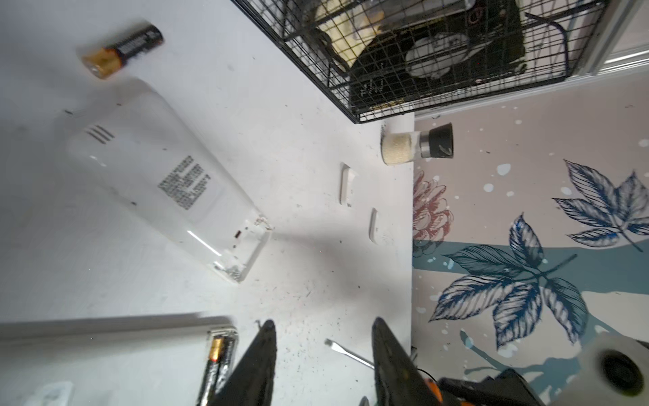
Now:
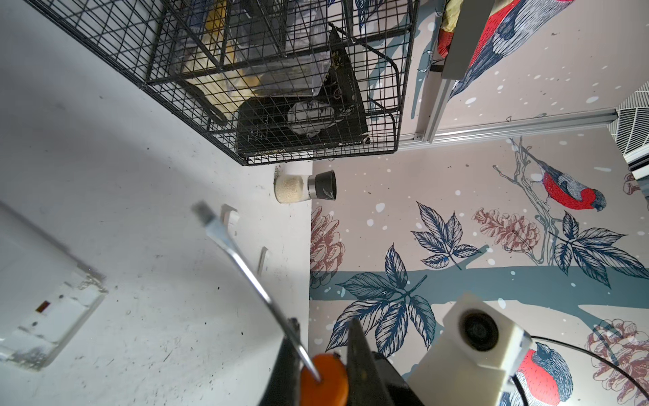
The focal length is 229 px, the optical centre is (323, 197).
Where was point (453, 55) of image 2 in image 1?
out of view
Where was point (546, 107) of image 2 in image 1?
out of view
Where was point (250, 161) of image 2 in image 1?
[361, 119]
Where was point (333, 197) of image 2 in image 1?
[450, 154]
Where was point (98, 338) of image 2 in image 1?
[266, 267]
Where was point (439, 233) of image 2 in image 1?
[602, 201]
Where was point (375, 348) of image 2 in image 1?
[493, 329]
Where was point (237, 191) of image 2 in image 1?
[351, 149]
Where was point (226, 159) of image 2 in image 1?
[342, 117]
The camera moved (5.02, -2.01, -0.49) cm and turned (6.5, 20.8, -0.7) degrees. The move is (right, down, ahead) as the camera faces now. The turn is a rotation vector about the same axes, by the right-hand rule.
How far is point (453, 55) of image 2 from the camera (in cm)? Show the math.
Same point in image 1: out of view, so can't triangulate
Depth ≈ 35.9 cm
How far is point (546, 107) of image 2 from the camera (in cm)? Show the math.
Same point in image 1: out of view, so can't triangulate
Depth ≈ 69.5 cm
